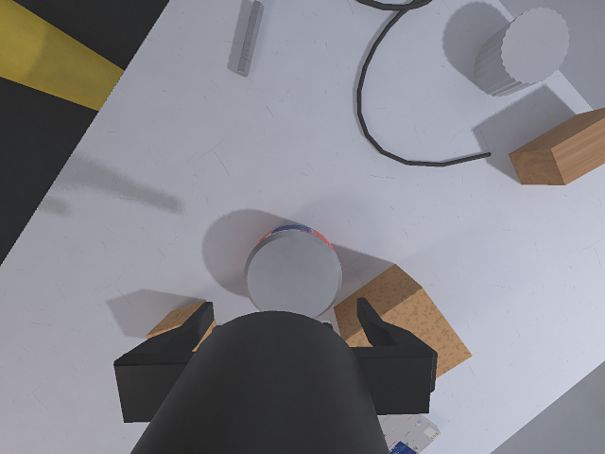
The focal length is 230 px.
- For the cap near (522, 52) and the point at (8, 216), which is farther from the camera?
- My answer is the point at (8, 216).
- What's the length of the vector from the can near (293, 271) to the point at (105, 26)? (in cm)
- Best guess: 59.8 centimeters.
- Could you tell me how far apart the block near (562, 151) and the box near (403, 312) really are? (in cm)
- It's about 17.1 centimeters.
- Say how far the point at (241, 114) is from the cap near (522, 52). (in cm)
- I get 22.0 centimeters.
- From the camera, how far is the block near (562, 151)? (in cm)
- Around 17.6 centimeters.
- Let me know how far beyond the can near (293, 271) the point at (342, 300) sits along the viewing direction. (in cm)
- Close to 4.3 centimeters.
